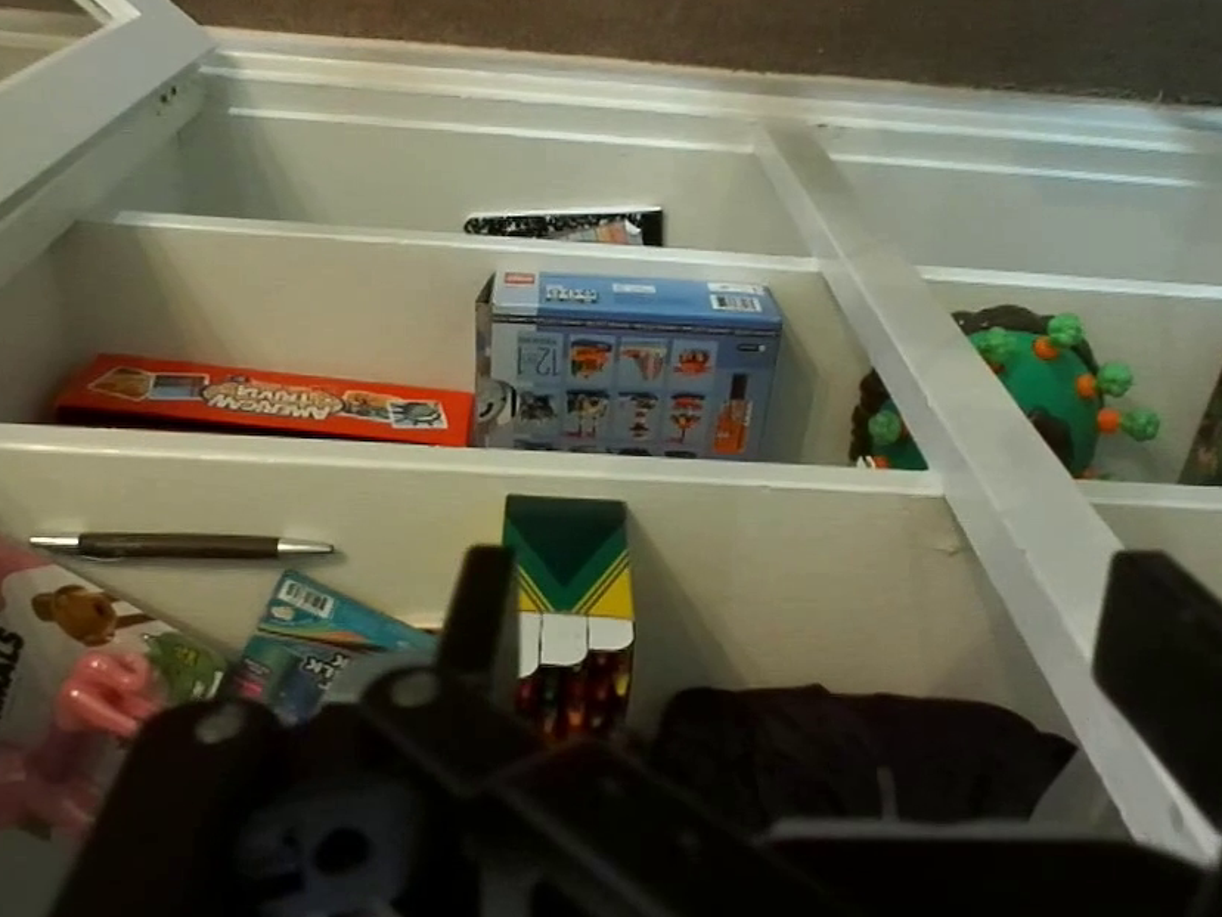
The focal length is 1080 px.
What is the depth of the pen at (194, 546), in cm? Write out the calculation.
True size ≈ 13.4 cm
Edges: (34, 546), (332, 546)
Size in the image = 332 − 34 = 298 px
Distance = focal length × true size ÷ size in the image = 1080 × 13.4 ÷ 298 = 48.6 cm
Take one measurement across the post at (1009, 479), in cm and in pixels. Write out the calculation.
True size ≈ 5.0 cm
Edges: (952, 511), (1052, 456)
Size in the image = √((1052 − 952)² + (511 − 456)²) = 114 px
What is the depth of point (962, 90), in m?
1.058
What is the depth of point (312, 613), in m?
0.495
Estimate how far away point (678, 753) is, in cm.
54.1
